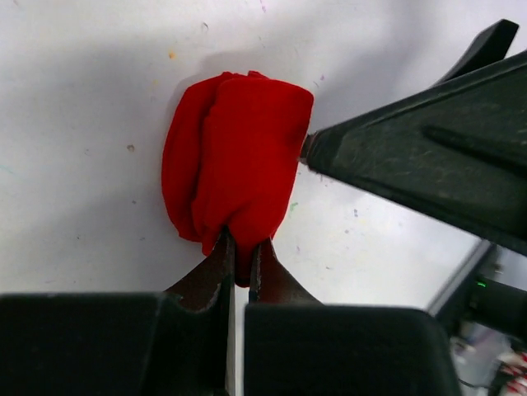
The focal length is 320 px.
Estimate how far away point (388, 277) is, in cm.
29.7
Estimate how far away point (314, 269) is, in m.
0.226
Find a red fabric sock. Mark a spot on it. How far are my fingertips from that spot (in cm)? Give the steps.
Where the fingertips would meet: pixel (249, 238), depth ~ 14.9 cm
Red fabric sock: pixel (236, 132), depth ~ 13.4 cm
Ahead = object depth - fingertip depth = 13.4 - 14.9 = -1.5 cm
Right of the fingertips ~ -0.5 cm
Down from the fingertips ~ -4.6 cm
Total distance = sqrt(ahead**2 + right**2 + down**2) = sqrt((-1.5)**2 + (-0.5)**2 + (-4.6)**2) = 4.9 cm
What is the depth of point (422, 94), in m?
0.099
